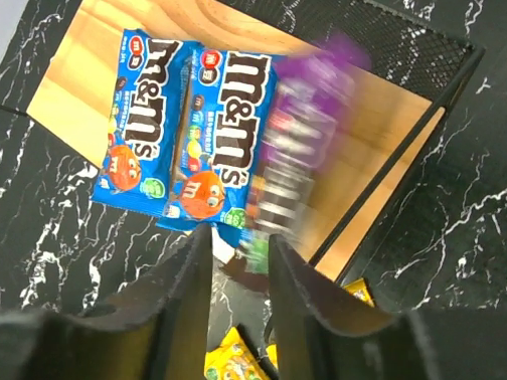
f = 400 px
Horizontally speaking, does the blue candy bag at (132, 182) need to move left or right to be in the middle of the image?
=> right
With the yellow packet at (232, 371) as the goal, is the required motion of the blue candy bag at (132, 182) to the left or to the right in the image?
=> right
I need the image direction: is the blue candy bag at (132, 182) up or down from the yellow packet in this shot?
=> up
If the blue candy bag at (132, 182) stays put, does the yellow packet need a nudge closer to the camera or farther from the camera to meet it?
=> closer
